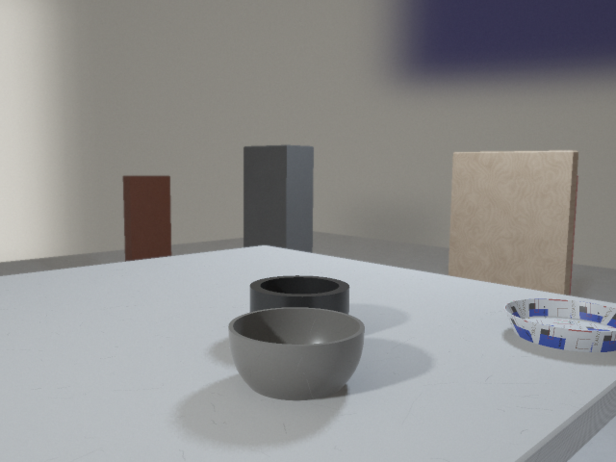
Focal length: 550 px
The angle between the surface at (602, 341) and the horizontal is 64°.
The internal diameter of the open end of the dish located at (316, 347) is 95 millimeters.
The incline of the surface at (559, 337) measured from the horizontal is 64°.
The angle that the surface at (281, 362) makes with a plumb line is 5°.
